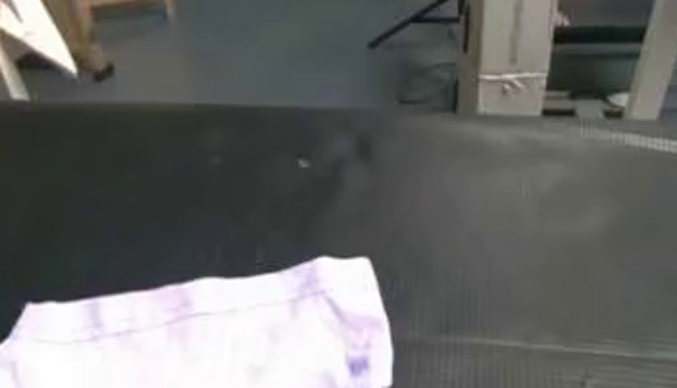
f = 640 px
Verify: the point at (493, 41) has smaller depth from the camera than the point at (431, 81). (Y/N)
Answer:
Y
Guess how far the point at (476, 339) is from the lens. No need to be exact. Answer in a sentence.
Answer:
I'd say 24 cm.
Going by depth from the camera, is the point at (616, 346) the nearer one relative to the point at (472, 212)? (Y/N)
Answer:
Y
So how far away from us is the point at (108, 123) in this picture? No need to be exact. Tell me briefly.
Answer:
Depth: 39 cm.
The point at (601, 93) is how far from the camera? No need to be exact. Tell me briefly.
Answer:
Close to 194 cm.
